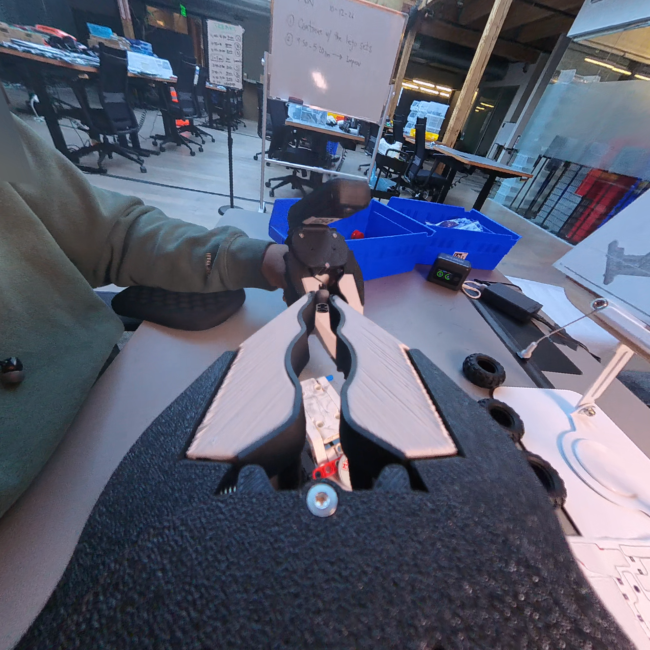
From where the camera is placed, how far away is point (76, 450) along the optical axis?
0.238 m

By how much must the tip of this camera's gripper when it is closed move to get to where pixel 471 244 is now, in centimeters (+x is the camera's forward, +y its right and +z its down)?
(52.0, 36.1, -18.3)

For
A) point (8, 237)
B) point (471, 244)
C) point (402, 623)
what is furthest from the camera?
point (471, 244)

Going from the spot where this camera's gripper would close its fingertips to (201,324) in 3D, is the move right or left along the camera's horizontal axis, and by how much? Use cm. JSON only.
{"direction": "left", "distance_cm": 16.7}

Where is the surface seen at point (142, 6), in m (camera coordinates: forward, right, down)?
(4.936, -3.299, -5.762)

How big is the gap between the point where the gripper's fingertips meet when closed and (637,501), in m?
0.407

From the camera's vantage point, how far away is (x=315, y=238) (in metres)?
0.310

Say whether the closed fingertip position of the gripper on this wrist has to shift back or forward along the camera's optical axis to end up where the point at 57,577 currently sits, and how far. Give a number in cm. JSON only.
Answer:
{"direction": "forward", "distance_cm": 2.8}

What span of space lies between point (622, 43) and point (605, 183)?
1885mm

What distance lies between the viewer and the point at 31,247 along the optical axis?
0.267m

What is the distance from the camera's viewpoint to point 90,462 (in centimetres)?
23.4

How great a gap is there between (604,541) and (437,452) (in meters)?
0.347

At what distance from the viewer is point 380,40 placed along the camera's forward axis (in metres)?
1.888

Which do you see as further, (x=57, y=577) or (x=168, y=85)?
(x=168, y=85)

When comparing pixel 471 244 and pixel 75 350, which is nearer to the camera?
pixel 75 350

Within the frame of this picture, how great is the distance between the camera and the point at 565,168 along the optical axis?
4292 mm

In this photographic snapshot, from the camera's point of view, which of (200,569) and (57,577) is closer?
(200,569)

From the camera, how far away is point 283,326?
0.355 feet

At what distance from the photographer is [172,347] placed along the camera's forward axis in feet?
1.135

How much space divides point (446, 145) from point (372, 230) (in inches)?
217.60

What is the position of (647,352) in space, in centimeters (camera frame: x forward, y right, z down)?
(24.6, 29.1, 2.5)

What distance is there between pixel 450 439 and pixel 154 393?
0.315 meters

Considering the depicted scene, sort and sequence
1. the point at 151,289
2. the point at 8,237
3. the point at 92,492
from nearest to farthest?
the point at 92,492 → the point at 8,237 → the point at 151,289

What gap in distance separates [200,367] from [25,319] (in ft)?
0.511

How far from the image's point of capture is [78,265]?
345 millimetres

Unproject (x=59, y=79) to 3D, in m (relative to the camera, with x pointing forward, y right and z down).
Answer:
(2.373, -2.314, -2.140)

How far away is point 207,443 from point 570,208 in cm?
586.4
